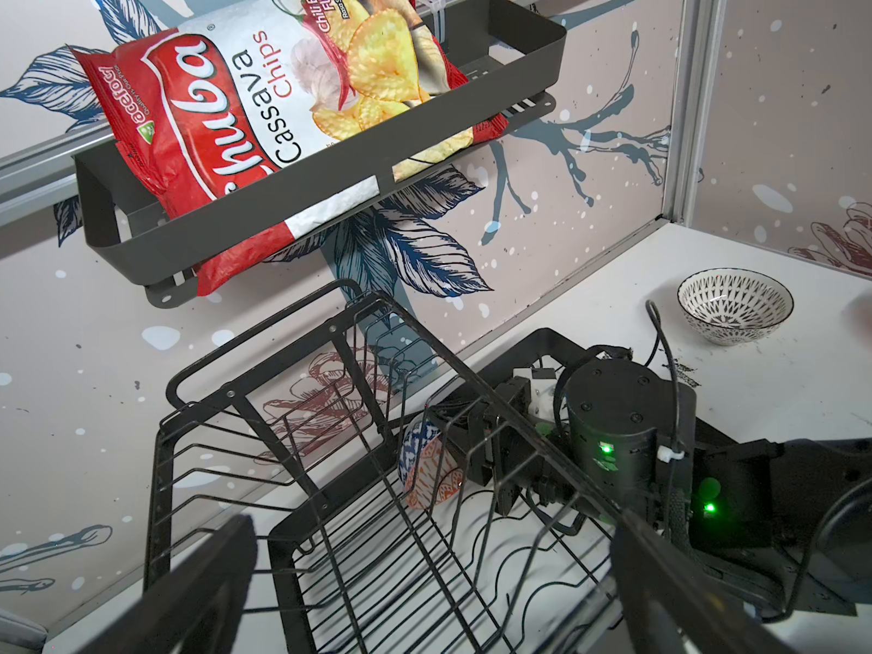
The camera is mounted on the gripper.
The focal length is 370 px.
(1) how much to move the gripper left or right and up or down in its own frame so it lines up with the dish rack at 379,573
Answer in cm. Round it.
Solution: left by 5, down by 31
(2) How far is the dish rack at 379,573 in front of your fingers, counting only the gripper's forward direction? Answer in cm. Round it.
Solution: 17
